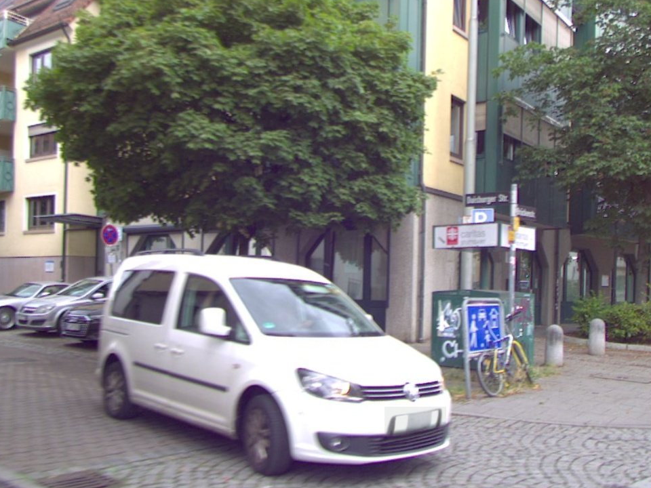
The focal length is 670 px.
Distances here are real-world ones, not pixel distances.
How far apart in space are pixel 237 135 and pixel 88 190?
5515mm

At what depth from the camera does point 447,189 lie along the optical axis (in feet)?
54.9

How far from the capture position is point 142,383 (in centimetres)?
673

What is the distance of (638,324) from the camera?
15114 mm

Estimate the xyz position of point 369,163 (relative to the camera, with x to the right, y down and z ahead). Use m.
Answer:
(0.78, -1.38, 12.19)

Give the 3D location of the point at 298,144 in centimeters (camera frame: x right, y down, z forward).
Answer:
(-46, -160, 1141)

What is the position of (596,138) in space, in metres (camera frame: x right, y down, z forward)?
(6.75, -2.51, 16.97)

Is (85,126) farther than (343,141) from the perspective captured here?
Yes

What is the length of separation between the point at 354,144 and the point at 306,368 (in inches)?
290

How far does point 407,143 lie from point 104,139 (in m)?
5.89

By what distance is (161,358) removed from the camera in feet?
21.3

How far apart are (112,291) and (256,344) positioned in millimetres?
2899

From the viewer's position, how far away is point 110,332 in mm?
7447

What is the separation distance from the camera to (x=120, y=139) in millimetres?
12736

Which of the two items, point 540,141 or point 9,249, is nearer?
point 540,141

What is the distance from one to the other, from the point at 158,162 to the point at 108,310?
4.31m

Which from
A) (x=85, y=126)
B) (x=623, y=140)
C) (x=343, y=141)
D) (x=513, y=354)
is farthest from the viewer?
(x=623, y=140)

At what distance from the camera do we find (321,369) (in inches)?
197

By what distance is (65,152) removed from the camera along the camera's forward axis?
12545 millimetres

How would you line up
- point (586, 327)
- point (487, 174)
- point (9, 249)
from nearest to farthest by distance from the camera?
point (586, 327), point (487, 174), point (9, 249)

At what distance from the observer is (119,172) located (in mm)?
12641

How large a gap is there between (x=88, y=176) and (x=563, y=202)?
1395 cm

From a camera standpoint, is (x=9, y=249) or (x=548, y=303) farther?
(x=9, y=249)
